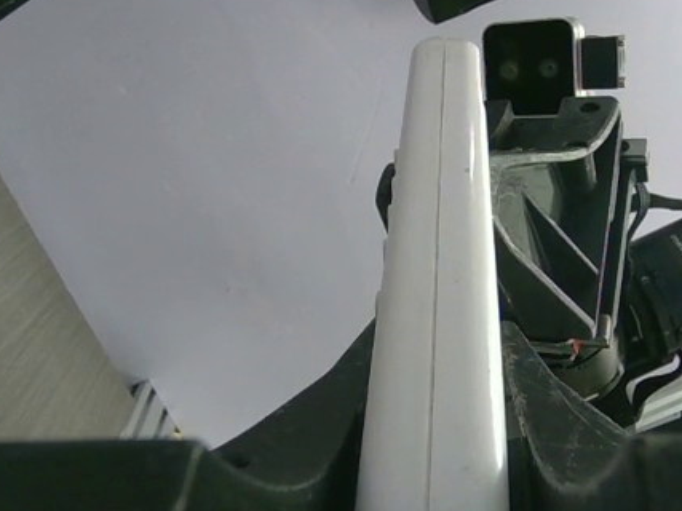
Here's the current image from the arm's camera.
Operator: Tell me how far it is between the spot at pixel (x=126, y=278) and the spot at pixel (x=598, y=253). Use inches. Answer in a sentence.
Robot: The spot at pixel (x=126, y=278) and the spot at pixel (x=598, y=253) are 25.4 inches apart.
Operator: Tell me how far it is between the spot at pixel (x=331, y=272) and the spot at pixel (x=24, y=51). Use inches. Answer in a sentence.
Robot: The spot at pixel (x=331, y=272) and the spot at pixel (x=24, y=51) are 14.6 inches apart.
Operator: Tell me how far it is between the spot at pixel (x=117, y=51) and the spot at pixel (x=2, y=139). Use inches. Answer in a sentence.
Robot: The spot at pixel (x=117, y=51) and the spot at pixel (x=2, y=139) are 5.5 inches apart.
